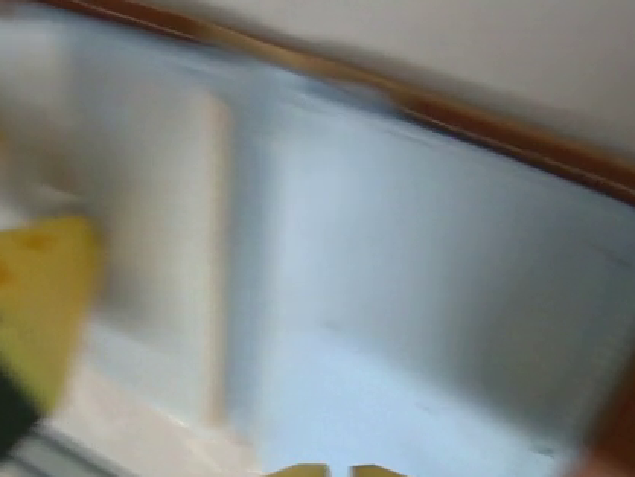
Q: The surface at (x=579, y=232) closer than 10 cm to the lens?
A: Yes.
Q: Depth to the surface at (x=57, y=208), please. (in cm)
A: About 15.2 cm from the camera.
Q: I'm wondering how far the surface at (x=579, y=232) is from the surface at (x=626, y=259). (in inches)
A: My estimate is 0.3 in.
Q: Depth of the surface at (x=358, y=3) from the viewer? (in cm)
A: About 9.4 cm.
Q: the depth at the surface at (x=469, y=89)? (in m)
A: The surface at (x=469, y=89) sits about 0.088 m away.
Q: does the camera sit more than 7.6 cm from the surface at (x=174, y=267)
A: Yes.
